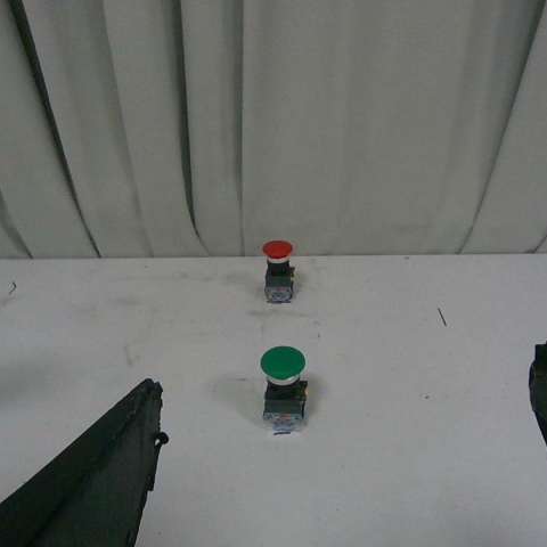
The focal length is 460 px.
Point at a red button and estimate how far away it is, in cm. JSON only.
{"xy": [276, 250], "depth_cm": 56.2}
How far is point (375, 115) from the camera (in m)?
0.562
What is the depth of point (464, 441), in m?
0.400
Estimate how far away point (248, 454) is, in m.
0.392
